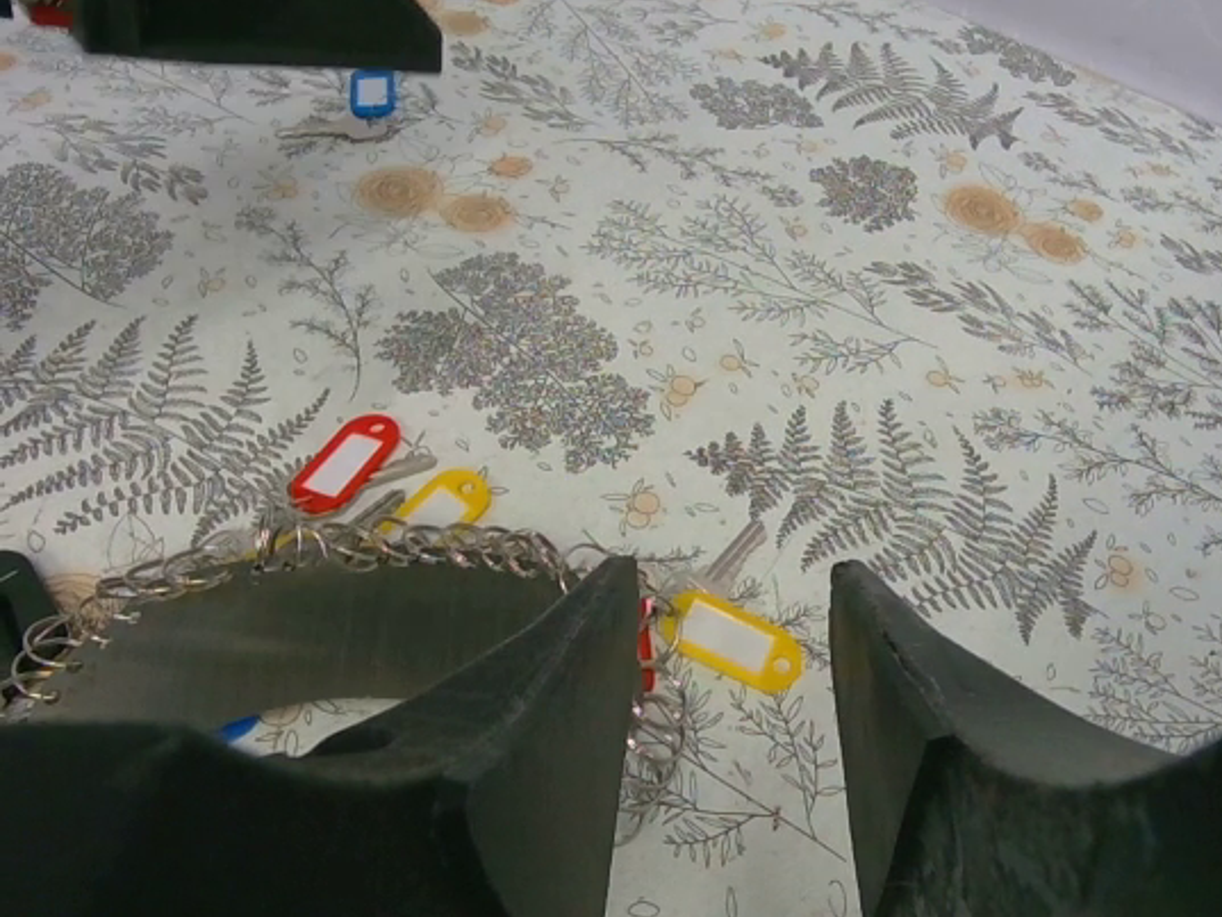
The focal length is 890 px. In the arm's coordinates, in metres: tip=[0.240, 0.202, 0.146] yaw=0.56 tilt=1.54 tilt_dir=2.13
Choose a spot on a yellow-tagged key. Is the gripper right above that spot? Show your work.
Yellow-tagged key: pixel (706, 626)
Where the gripper would land: (699, 833)
Offset right in the picture: about 0.001 m
Offset up in the picture: about 0.066 m
Picture right, in the arm's axes = (cos(yaw), sin(yaw)) = (cos(0.56), sin(0.56)) = (0.847, 0.531)
Picture up, in the arm's axes = (-sin(yaw), cos(yaw)) = (-0.531, 0.847)
Move = offset right * picture right + offset up * picture up = 0.001 * (0.847, 0.531) + 0.066 * (-0.531, 0.847) = (-0.034, 0.056) m
Goal = tip + move = (0.240, 0.202) + (-0.034, 0.056) = (0.206, 0.258) m
Length of the move = sqrt((-0.034)^2 + 0.056^2) = 0.066 m
Lined up (within 0.02 m)? 0.066 >= 0.02, so no
